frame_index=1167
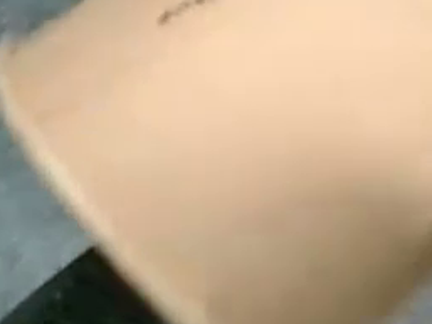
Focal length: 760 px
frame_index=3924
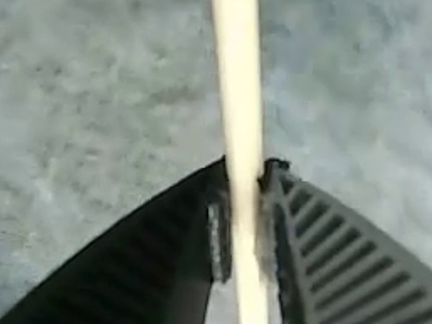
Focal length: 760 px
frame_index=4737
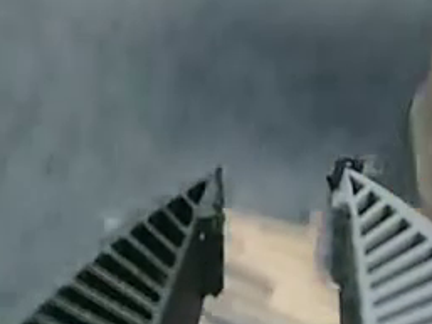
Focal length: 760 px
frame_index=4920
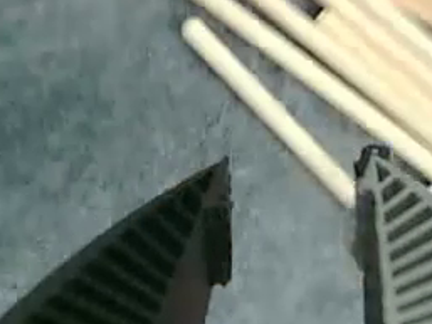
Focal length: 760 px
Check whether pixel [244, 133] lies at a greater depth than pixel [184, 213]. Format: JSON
{"estimate": true}
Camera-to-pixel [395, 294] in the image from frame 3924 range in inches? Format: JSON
{"estimate_in": 3.9}
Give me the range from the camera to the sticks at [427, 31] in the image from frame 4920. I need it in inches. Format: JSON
{"estimate_in": 7.4}
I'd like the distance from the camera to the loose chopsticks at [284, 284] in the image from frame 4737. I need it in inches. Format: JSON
{"estimate_in": 12.9}
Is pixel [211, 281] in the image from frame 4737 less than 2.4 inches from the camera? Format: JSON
{"estimate": false}
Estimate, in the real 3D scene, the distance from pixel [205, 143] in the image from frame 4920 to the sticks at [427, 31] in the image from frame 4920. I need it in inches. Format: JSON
{"estimate_in": 2.5}
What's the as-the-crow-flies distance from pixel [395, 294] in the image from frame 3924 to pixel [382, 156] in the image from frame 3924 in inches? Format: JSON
{"estimate_in": 1.9}
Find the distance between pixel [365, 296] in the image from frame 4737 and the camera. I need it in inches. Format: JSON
{"estimate_in": 3.8}
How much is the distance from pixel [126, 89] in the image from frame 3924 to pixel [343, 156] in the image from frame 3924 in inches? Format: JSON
{"estimate_in": 1.7}
